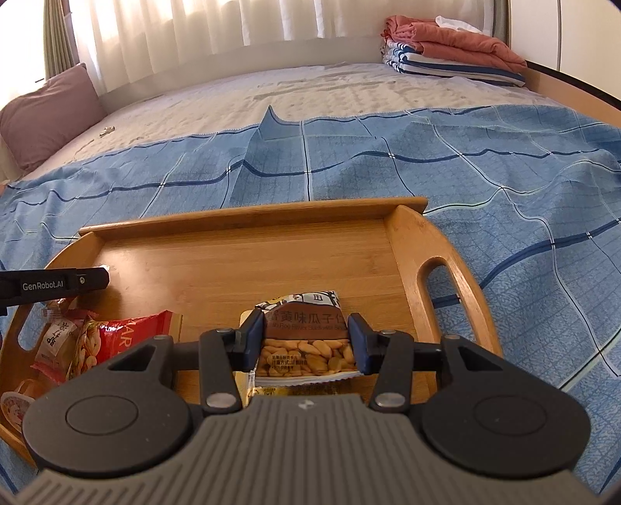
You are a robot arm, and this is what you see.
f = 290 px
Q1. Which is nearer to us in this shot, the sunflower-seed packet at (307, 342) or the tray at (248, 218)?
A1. The sunflower-seed packet is in front.

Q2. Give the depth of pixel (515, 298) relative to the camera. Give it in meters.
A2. Somewhere near 0.156 meters.

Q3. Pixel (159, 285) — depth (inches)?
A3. Maybe 8.5 inches.

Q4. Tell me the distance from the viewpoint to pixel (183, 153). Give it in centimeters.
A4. 42.6 centimeters from the camera.

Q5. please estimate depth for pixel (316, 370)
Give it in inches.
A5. 4.8 inches from the camera.

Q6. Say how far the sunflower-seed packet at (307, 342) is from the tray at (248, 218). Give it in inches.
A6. Roughly 5.9 inches in a straight line.

